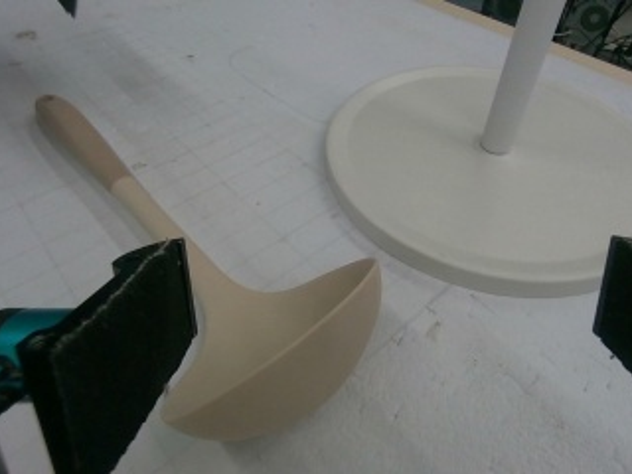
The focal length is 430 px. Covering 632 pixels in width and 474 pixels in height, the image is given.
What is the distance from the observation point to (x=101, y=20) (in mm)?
423

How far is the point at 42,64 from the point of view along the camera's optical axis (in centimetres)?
36.5

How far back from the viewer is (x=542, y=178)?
0.239 metres

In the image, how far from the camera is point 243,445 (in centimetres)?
16.0

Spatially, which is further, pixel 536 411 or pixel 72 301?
pixel 72 301

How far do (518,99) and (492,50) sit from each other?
0.173 meters

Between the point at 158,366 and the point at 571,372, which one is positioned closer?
the point at 158,366

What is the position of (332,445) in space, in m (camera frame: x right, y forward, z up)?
(0.006, 0.158, -0.077)

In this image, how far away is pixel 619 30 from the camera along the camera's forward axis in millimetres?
1766

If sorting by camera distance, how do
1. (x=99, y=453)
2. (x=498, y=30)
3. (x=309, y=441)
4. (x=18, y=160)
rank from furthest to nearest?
1. (x=498, y=30)
2. (x=18, y=160)
3. (x=309, y=441)
4. (x=99, y=453)

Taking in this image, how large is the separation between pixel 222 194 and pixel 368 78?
0.166 metres

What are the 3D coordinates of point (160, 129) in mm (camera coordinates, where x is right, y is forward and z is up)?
(-104, 298, 73)

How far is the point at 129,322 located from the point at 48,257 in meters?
0.185

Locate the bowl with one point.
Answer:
(275, 346)

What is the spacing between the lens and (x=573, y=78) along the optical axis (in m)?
0.336

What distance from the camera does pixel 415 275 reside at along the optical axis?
20.8 cm

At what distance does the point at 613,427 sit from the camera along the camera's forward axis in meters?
0.156

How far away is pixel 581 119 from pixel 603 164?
0.049 metres
